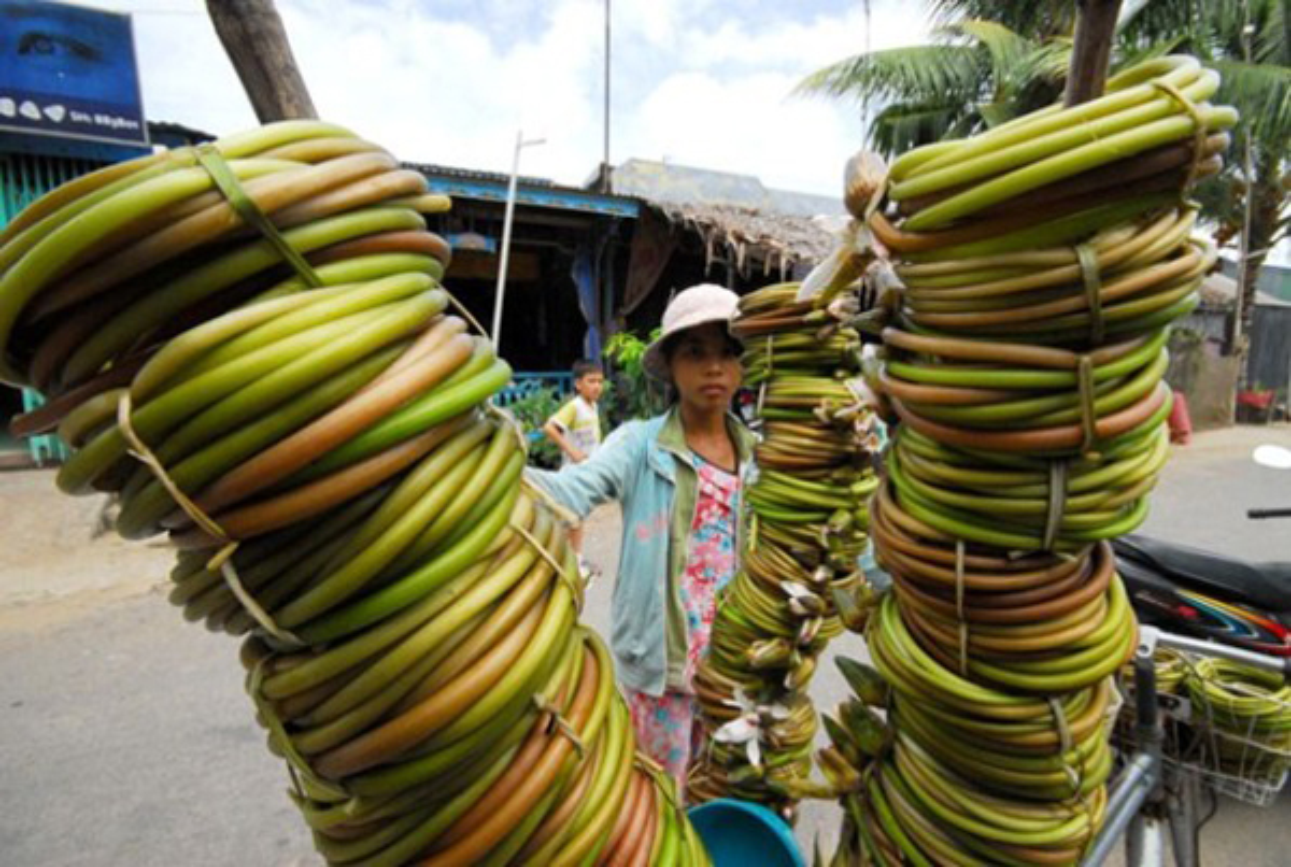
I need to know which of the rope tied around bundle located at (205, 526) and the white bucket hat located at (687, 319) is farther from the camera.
the white bucket hat
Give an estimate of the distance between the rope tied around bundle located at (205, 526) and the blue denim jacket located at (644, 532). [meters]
about 1.16 metres
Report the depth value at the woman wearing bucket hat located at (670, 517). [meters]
about 1.67 metres
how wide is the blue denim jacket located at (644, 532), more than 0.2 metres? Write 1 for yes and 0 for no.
1
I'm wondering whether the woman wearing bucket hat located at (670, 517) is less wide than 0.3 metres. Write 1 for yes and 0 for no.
0
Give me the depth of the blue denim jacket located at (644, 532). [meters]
about 1.66 metres
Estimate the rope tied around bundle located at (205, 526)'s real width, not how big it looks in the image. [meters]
about 0.01 metres
